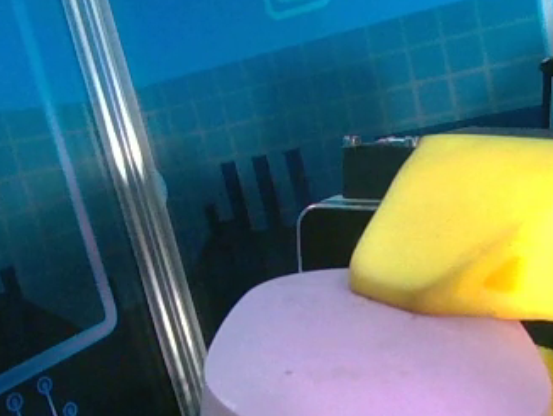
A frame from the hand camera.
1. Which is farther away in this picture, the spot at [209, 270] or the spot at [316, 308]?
The spot at [209, 270] is further.
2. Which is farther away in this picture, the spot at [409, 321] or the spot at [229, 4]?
The spot at [229, 4] is further.
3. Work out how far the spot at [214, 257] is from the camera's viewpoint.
Approximately 82.1 cm.
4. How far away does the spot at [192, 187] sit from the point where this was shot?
It's roughly 81.3 cm from the lens.
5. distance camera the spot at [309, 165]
It's roughly 73.3 cm from the lens.
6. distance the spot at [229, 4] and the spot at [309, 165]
It's about 19.3 cm.
